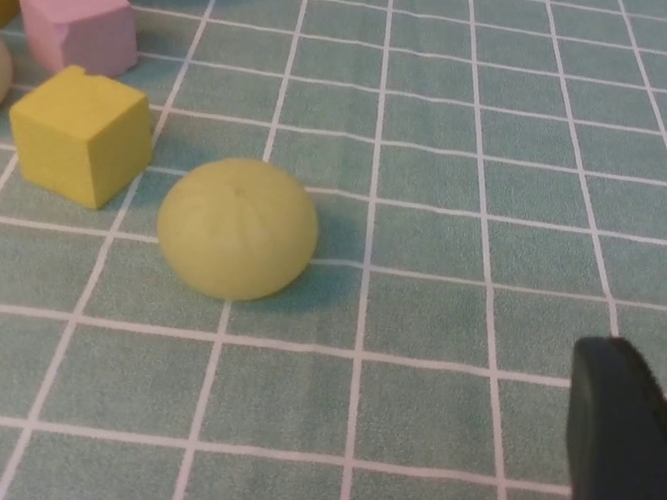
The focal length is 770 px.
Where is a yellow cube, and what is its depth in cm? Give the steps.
Pixel: (80, 119)
Edge pixels: (13, 105), (147, 164)
Apparent span = sqrt((147 - 13)^2 + (164 - 105)^2) = 146 px
True span: about 5.4 cm
Depth = focal length * true span / apparent span = 770 * 5.4 / 146 = 28.5 cm
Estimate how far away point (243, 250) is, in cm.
25.7
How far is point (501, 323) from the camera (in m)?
0.29
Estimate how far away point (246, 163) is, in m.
0.28
